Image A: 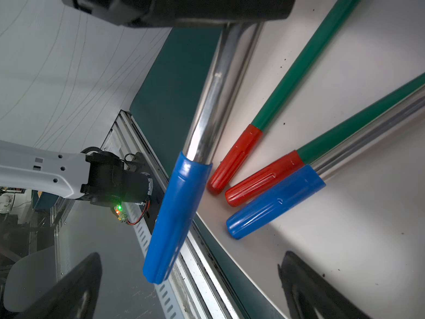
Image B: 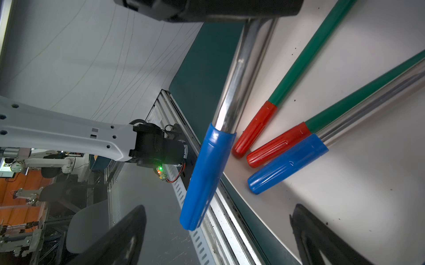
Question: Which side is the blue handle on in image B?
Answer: Right

